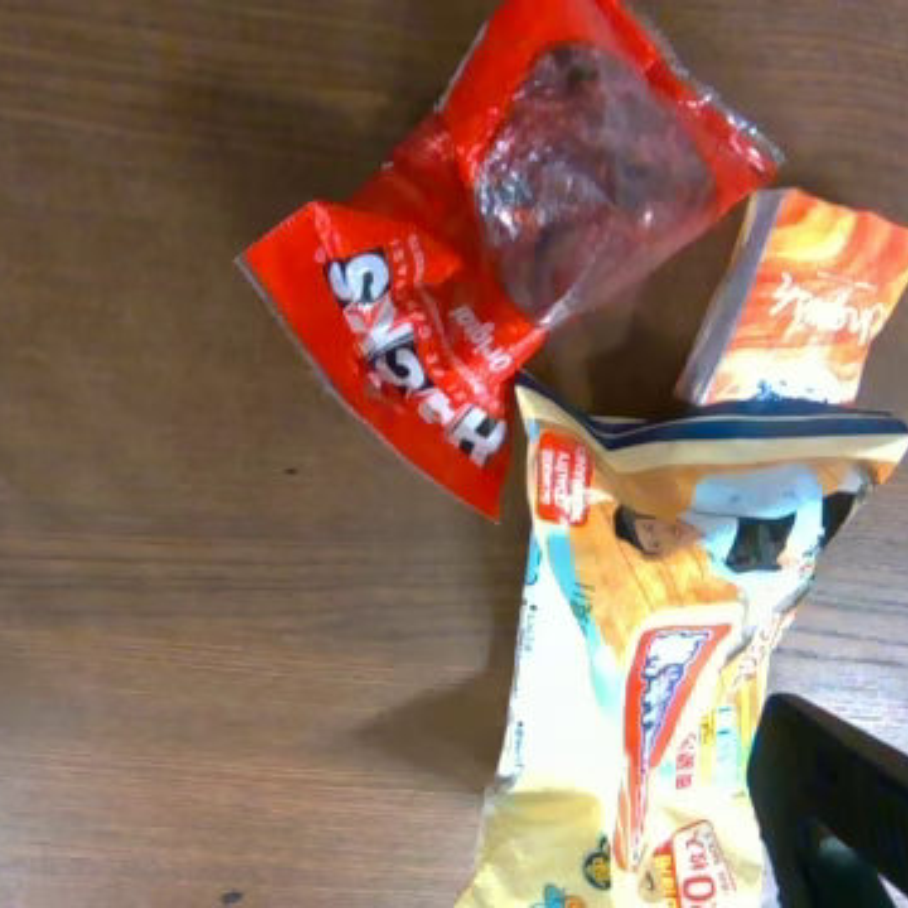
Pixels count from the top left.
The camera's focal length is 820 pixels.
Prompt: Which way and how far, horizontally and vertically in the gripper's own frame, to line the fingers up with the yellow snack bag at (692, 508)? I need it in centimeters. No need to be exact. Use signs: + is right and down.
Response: [10, 5]

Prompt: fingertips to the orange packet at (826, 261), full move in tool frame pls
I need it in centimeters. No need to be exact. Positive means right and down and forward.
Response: [15, -1, 19]

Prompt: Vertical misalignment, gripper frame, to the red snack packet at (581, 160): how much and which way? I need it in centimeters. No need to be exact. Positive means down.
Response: -4

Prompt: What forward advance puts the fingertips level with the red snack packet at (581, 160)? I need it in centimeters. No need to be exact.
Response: 19

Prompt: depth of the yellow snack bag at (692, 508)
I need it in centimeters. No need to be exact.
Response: 25

